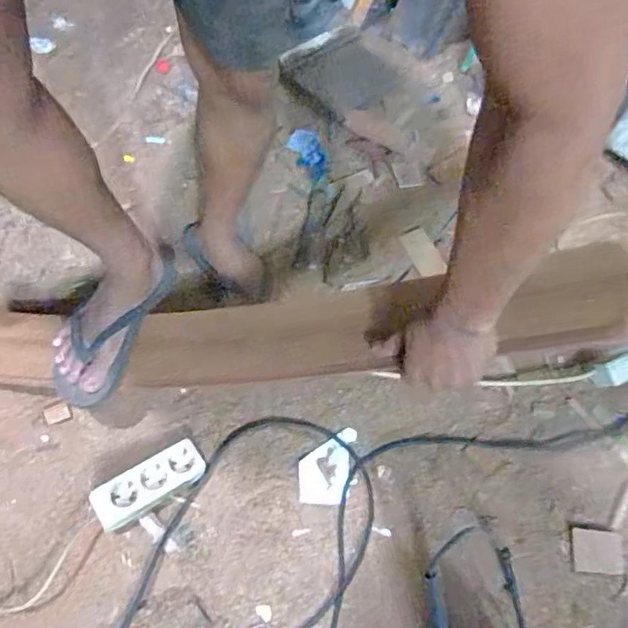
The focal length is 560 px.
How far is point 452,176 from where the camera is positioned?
112.2cm

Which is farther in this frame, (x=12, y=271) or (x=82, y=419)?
(x=12, y=271)

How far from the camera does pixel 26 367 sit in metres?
0.911

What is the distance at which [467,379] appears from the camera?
1.804 ft

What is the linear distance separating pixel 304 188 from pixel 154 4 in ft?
2.536

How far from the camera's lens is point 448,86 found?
1.229 meters

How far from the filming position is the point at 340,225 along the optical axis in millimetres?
1064

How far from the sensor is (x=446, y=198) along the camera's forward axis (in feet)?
3.582

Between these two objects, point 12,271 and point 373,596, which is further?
point 12,271

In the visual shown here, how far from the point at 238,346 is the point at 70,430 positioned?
0.935ft

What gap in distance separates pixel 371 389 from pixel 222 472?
0.267m

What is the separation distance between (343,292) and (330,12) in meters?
0.653

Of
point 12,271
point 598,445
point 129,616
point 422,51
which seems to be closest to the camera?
point 129,616

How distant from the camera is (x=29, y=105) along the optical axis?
51.3 cm

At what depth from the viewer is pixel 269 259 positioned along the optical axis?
101.2cm

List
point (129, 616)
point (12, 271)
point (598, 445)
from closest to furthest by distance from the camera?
point (129, 616) < point (598, 445) < point (12, 271)

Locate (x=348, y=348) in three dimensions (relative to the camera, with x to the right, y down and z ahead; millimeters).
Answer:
(58, 58, 945)

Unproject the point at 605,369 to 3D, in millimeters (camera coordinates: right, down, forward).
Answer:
(452, 86, 864)

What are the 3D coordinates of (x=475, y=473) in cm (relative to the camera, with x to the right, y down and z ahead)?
(24.1, 23.9, 83.7)

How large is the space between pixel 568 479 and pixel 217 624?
0.534m

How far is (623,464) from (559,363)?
0.176 metres

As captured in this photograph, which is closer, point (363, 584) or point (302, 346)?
point (363, 584)

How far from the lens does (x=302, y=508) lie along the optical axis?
2.691 ft
